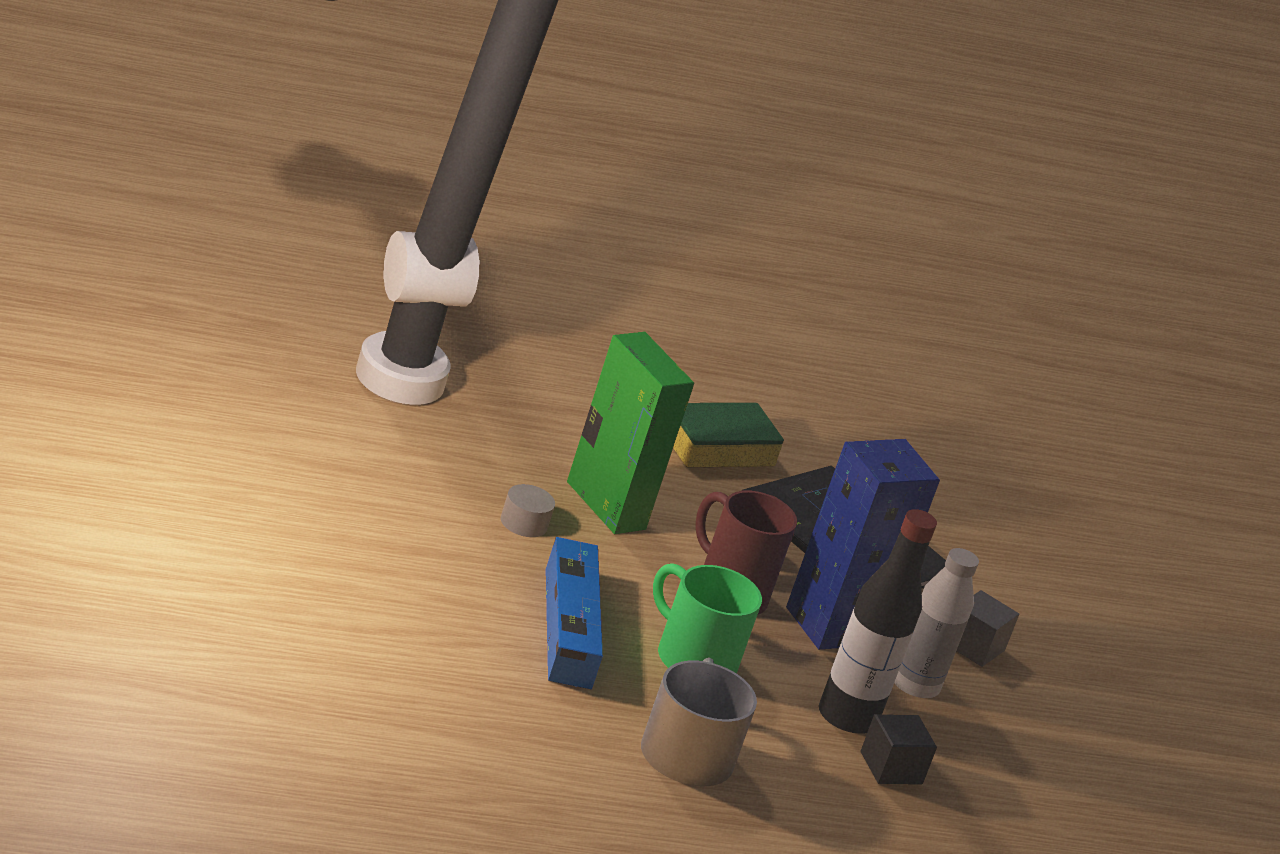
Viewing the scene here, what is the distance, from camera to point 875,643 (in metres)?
3.67

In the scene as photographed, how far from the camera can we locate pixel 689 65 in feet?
15.84

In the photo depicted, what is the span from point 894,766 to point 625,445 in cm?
44.4

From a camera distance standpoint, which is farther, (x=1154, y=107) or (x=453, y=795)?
(x=1154, y=107)

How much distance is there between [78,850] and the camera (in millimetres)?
3271

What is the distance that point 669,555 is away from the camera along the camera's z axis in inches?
153.24

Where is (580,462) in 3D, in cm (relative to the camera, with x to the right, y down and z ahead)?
(-6.0, 3.6, 393.0)

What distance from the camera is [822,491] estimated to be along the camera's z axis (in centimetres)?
405.5

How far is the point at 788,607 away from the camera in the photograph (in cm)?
386.6

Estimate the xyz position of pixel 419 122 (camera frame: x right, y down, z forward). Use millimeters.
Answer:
(-254, -351, 4512)

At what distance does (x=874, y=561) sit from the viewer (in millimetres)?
3783

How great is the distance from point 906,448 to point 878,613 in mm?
207

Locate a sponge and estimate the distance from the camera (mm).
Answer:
[727, 436], 4044 mm

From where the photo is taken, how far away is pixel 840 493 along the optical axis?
3.78m

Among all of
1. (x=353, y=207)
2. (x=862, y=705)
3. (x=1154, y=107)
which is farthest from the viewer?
(x=1154, y=107)

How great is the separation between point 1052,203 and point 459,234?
111.9 centimetres

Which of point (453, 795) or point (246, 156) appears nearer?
point (453, 795)

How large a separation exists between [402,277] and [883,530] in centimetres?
55.6

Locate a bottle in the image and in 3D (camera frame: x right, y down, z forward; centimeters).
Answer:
(939,626), at (28.7, 19.1, 375.8)
